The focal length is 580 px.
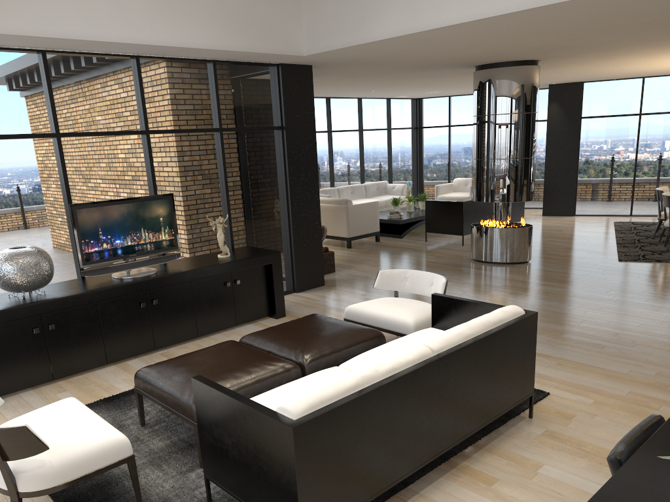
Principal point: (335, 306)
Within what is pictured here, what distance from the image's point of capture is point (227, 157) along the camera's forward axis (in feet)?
21.2

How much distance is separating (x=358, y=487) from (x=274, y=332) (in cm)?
190

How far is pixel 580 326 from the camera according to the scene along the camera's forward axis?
561 centimetres

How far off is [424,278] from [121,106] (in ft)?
11.0

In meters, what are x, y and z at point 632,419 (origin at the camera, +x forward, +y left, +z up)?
(3.80, -1.96, -0.75)

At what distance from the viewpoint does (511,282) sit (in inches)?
289

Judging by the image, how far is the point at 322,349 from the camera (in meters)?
4.07

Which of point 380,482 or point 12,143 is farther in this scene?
point 12,143

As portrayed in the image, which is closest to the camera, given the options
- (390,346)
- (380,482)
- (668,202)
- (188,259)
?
(380,482)

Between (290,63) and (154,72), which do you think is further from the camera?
(290,63)

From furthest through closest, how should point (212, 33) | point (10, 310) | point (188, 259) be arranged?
1. point (188, 259)
2. point (212, 33)
3. point (10, 310)

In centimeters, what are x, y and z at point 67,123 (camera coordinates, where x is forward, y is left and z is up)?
(526, 244, 166)

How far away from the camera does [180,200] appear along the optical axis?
20.2 feet

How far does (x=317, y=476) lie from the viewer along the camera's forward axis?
2511mm

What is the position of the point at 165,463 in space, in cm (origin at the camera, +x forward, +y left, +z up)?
(354, 104, -96)

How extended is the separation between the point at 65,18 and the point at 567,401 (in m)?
4.79

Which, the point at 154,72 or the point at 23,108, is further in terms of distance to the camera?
the point at 154,72

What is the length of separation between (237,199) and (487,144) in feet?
12.0

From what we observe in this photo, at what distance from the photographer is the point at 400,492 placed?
10.4 ft

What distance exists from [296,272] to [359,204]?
129 inches

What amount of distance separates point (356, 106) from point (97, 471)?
11.6 m

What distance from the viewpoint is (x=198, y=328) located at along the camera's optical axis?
18.9 feet

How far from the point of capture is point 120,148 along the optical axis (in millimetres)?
5631
